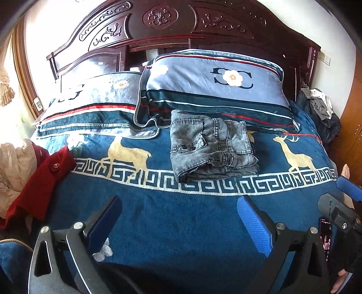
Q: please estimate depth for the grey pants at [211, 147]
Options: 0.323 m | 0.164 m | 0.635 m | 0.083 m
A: 0.323 m
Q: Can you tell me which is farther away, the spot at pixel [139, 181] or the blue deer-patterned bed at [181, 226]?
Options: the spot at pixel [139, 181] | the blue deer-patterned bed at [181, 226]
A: the spot at pixel [139, 181]
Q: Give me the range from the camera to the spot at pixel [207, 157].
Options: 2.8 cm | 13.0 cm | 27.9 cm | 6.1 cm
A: 27.9 cm
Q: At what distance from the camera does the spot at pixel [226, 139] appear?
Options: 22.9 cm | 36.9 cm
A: 36.9 cm
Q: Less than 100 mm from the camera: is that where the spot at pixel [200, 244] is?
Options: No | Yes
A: No
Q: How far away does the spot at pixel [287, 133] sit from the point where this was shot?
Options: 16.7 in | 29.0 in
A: 16.7 in
